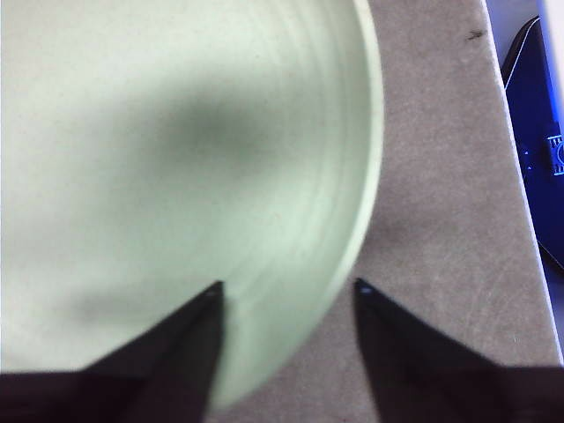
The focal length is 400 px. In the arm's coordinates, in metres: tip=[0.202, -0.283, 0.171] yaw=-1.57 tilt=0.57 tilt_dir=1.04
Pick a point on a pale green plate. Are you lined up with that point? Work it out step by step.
Pale green plate: pixel (192, 141)
Where the gripper would land: (314, 279)
Gap right in the picture ≈ -0.053 m
Gap up in the picture ≈ 0.054 m
Picture right, in the arm's axes = (cos(yaw), sin(yaw)) = (cos(-1.57), sin(-1.57)) = (0.001, -1.000)
Picture up, in the arm's axes = (-sin(yaw), cos(yaw)) = (1.000, 0.001)
Move = gap right × picture right + gap up × picture up = -0.053 × (0.001, -1.000) + 0.054 × (1.000, 0.001) = (0.054, 0.053) m
New position = tip + move = (0.202, -0.283) + (0.054, 0.053) = (0.256, -0.230) m
Distance to move = √(0.054² + 0.053²) = 0.076 m
Lined up (within 0.02 m)? 0.076 ≥ 0.02, so no
